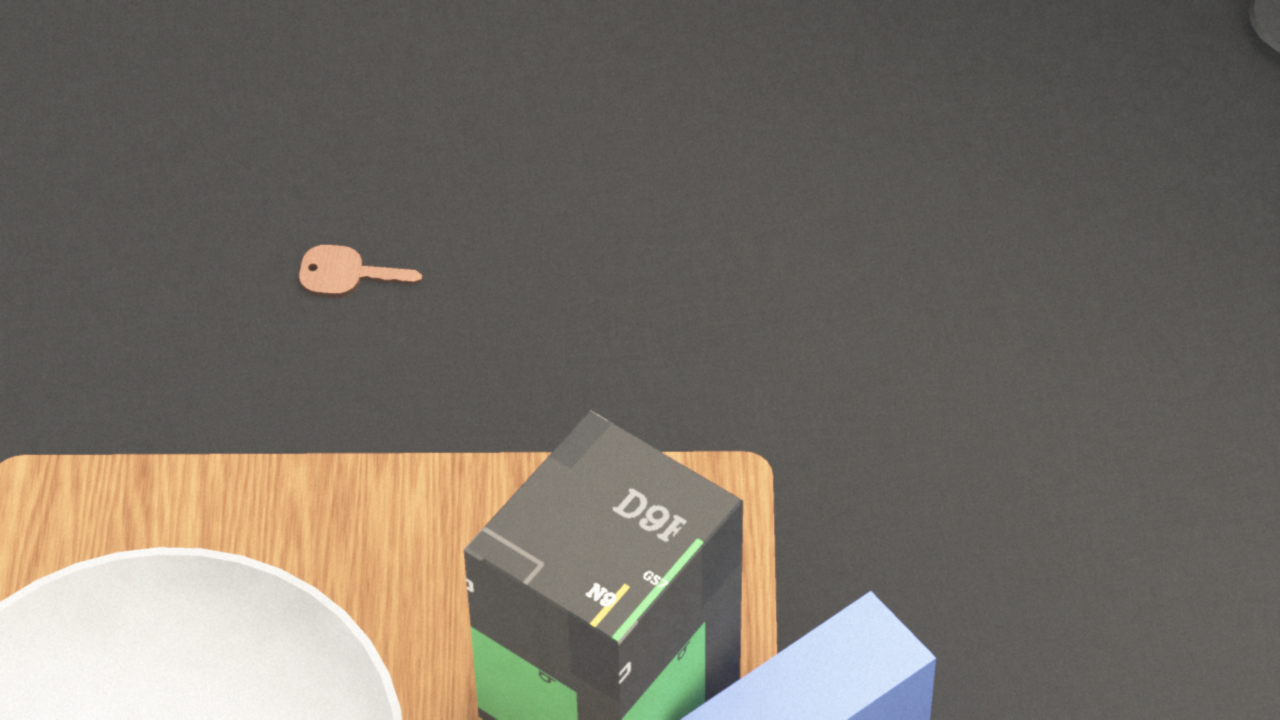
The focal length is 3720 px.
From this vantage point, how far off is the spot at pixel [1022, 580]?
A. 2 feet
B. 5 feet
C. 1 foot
B. 5 feet
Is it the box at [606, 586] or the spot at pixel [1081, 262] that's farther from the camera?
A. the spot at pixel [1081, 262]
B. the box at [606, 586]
A. the spot at pixel [1081, 262]
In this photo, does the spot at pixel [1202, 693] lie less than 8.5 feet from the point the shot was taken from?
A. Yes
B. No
A. Yes
